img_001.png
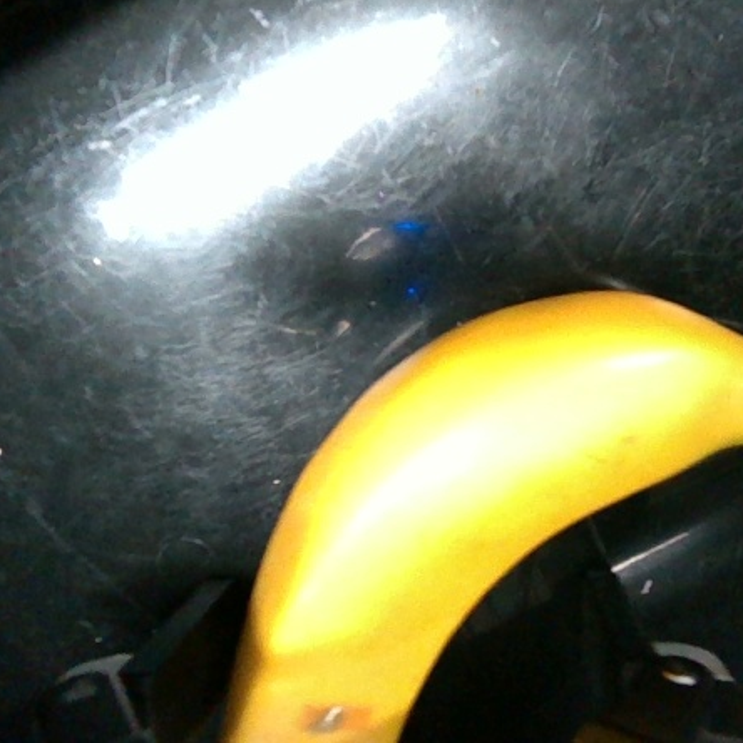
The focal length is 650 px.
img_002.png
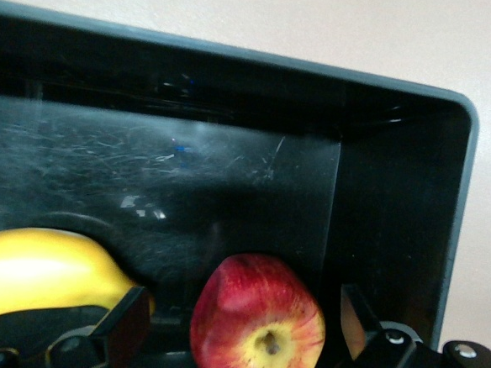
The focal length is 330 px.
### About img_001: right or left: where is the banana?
right

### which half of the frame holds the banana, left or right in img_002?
left

